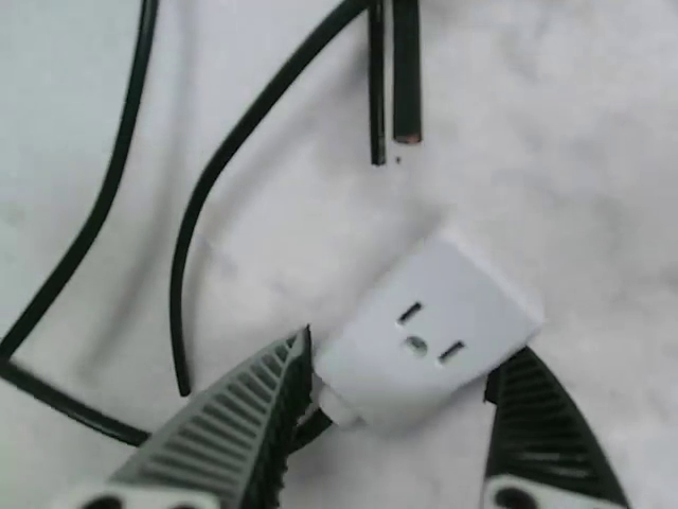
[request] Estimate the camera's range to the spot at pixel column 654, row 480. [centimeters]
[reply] 12.2
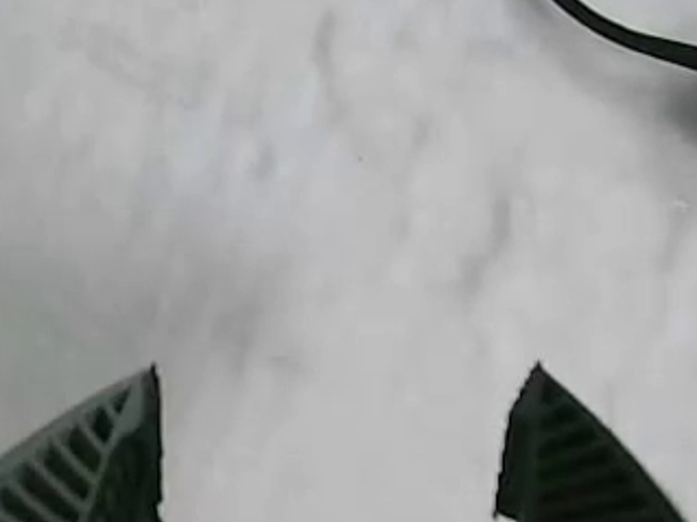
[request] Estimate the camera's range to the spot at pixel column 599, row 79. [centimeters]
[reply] 18.1
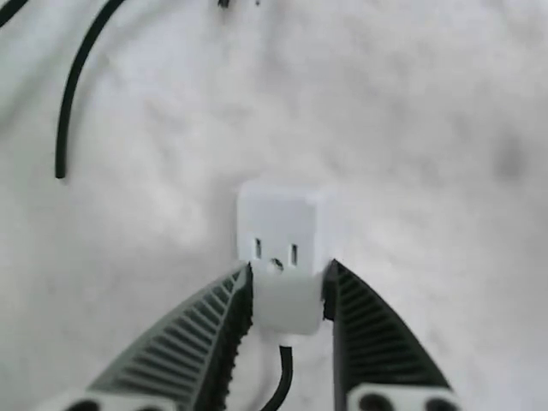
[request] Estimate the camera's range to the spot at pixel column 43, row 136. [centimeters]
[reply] 12.4
